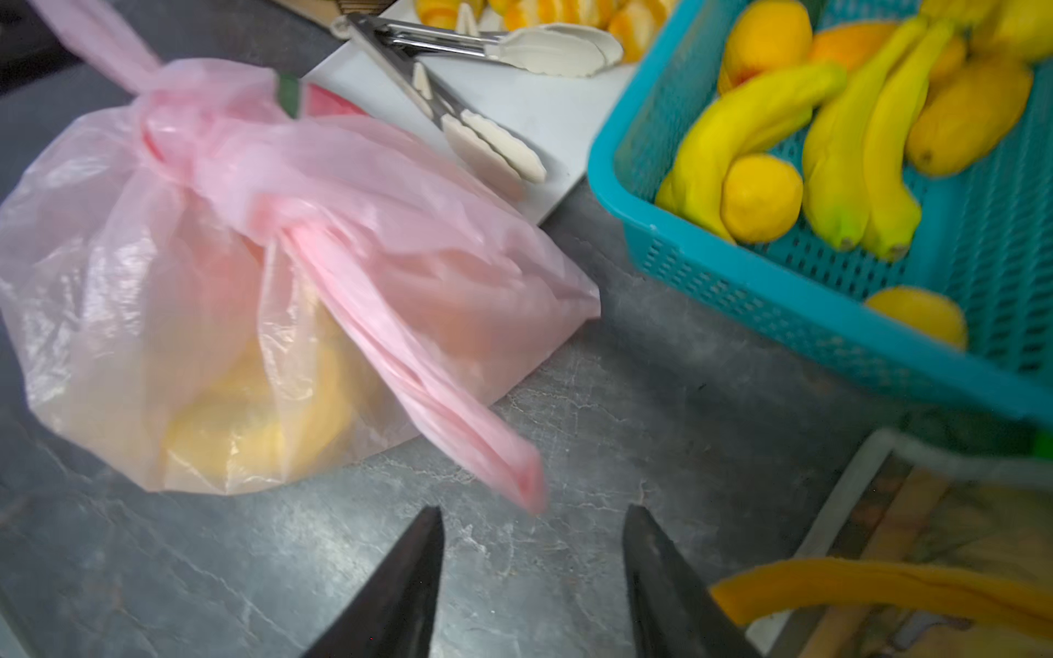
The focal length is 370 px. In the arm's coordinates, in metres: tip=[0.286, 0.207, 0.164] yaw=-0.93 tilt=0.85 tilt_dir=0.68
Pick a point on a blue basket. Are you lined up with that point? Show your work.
Blue basket: pixel (787, 286)
Spot straight below the gripper: (539, 494)
Gap right in the image ≈ 0.112 m
Gap up in the image ≈ 0.082 m
Image right, in the arm's axes = (cos(yaw), sin(yaw)) = (cos(-0.93), sin(-0.93)) = (0.598, -0.802)
Image up, in the arm's axes = (-sin(yaw), cos(yaw)) = (0.802, 0.598)
Move = gap right × image right + gap up × image up = 0.112 × (0.598, -0.802) + 0.082 × (0.802, 0.598) = (0.133, -0.041) m
Target = tip + move = (0.286, 0.207) + (0.133, -0.041) = (0.419, 0.166) m
Length of the move = √(0.133² + (-0.041)²) = 0.139 m
Lined up (within 0.02 m)? 0.139 ≥ 0.02, so no
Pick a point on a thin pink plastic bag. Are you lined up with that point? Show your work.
Thin pink plastic bag: pixel (247, 209)
Spot straight below the gripper: (539, 494)
Gap right in the image ≈ -0.085 m
Gap up in the image ≈ 0.083 m
Image right, in the arm's axes = (cos(yaw), sin(yaw)) = (cos(-0.93), sin(-0.93)) = (0.598, -0.802)
Image up, in the arm's axes = (-sin(yaw), cos(yaw)) = (0.802, 0.598)
Move = gap right × image right + gap up × image up = -0.085 × (0.598, -0.802) + 0.083 × (0.802, 0.598) = (0.016, 0.118) m
Target = tip + move = (0.286, 0.207) + (0.016, 0.118) = (0.302, 0.325) m
Length of the move = √(0.016² + 0.118²) = 0.119 m
Lined up (within 0.02 m)? 0.119 ≥ 0.02, so no
